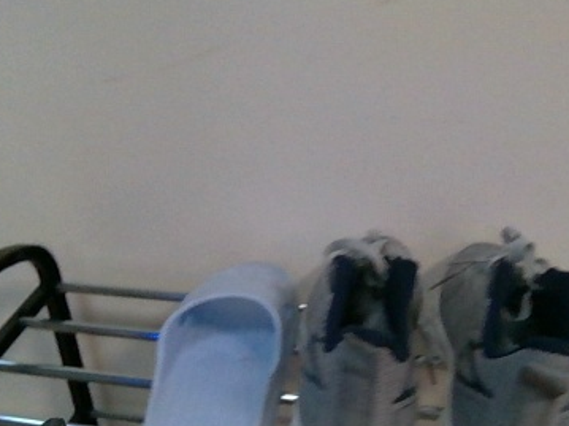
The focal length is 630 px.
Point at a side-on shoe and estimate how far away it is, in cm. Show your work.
Pixel: (225, 344)
Edges: (156, 368), (279, 392)
Apparent size = √((279 - 156)² + (392 - 368)²) = 125 px
True size ≈ 9.1 cm
Distance = focal length × true size / apparent size = 630 × 9.1 / 125 = 45.9 cm
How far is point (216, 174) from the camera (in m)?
0.55
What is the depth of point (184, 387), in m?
0.43
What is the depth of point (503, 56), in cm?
46.5
